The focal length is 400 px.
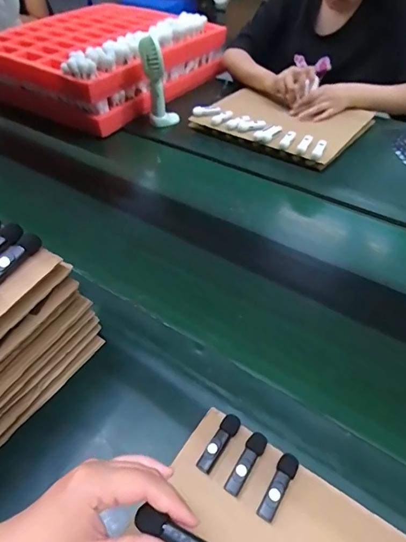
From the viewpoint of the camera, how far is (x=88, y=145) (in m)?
0.995

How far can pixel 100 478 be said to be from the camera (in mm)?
256

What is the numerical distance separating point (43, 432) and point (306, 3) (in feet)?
3.685

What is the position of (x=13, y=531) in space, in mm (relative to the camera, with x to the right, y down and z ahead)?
(-123, 169, 259)

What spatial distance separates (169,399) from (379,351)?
0.294m

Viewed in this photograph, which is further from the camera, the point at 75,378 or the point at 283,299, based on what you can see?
the point at 283,299

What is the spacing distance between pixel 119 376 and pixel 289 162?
56.8cm

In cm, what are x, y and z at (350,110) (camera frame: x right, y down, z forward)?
(34.5, -37.3, 93.1)

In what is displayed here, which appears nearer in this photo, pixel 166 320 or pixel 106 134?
pixel 166 320

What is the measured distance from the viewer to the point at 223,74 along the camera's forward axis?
3.832ft

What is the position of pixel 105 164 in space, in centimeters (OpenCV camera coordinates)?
(-24.2, -26.3, 99.2)

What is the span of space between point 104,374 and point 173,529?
258 millimetres

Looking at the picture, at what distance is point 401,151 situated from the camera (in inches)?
33.43

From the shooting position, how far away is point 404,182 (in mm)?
773

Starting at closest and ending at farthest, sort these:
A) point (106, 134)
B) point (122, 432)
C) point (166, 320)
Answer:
1. point (122, 432)
2. point (166, 320)
3. point (106, 134)

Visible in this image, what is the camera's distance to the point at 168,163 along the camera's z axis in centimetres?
95.4

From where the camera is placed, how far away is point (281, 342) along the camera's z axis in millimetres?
568

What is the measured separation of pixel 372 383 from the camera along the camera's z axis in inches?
21.41

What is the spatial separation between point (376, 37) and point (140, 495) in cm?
112.8

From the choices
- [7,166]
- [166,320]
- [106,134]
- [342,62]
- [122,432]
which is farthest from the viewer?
[342,62]

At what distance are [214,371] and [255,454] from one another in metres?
0.112

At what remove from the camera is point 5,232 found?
426 millimetres

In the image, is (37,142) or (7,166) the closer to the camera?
(7,166)
